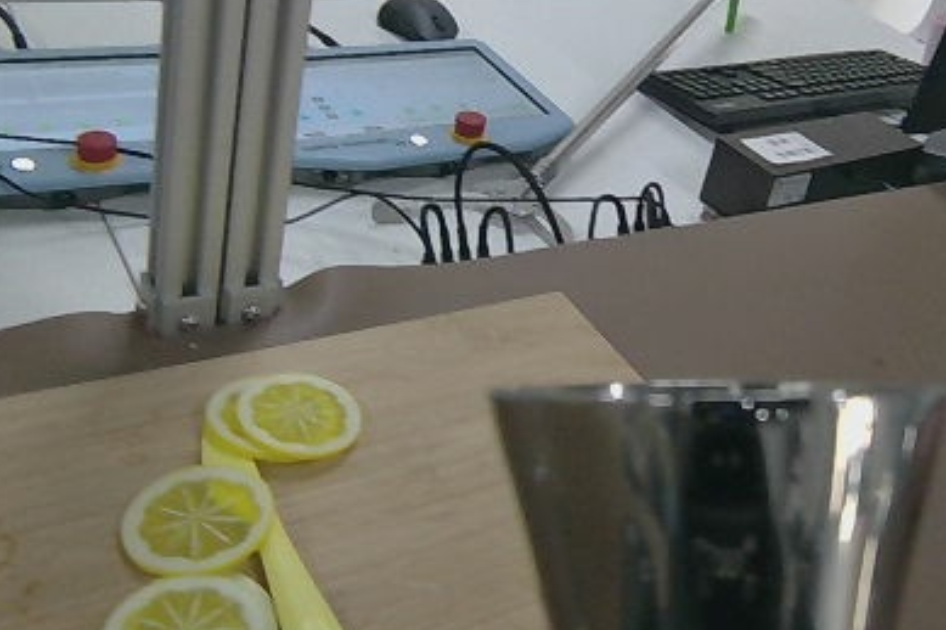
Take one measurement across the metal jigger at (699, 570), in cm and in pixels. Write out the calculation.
Physical span ~ 4.2 cm
Endpoints: (538, 570), (903, 570)
Apparent span = 903 - 538 = 365 px
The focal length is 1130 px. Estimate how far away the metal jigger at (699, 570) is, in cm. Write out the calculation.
Depth = focal length * physical span / apparent span = 1130 * 4.2 / 365 = 13.0 cm
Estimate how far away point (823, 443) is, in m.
0.125
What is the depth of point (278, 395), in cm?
53.5
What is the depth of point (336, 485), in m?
0.506
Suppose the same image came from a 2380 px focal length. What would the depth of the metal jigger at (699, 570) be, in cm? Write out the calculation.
Depth = focal length * physical span / apparent span = 2380 * 4.2 / 365 = 27.4 cm
